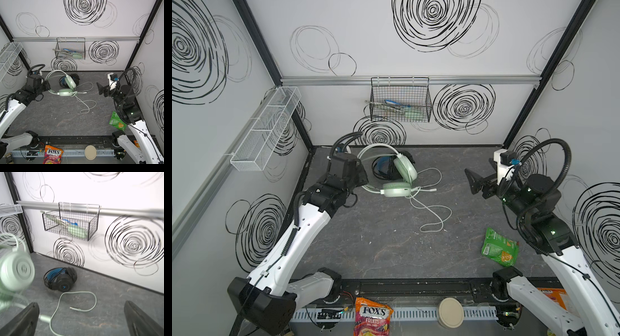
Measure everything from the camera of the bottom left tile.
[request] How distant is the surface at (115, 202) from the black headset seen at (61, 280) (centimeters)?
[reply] 48.0
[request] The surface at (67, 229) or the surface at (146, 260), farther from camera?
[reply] surface at (146, 260)
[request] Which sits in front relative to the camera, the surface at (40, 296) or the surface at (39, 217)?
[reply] surface at (40, 296)
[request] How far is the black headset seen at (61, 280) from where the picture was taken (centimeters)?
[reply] 50.9
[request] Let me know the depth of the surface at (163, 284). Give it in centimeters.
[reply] 55.5
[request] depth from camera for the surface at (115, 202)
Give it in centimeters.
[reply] 46.8
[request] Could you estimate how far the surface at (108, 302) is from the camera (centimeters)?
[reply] 50.8
